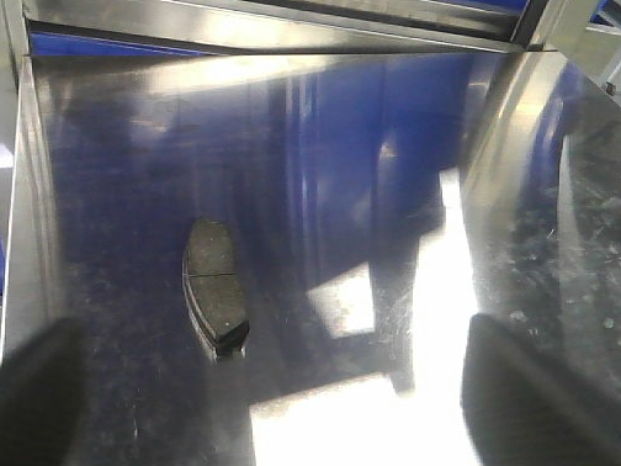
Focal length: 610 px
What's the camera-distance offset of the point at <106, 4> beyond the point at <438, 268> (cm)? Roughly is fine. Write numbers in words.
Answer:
Ten centimetres.
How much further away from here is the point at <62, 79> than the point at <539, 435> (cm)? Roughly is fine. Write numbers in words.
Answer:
Forty-five centimetres.
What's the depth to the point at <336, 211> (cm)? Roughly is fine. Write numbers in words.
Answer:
Forty-eight centimetres.
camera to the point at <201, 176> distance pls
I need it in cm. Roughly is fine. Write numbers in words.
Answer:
Forty-nine centimetres.
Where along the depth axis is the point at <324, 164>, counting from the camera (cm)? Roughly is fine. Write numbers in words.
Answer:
Fifty-three centimetres.
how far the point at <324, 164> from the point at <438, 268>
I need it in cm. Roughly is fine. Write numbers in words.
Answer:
Fourteen centimetres.
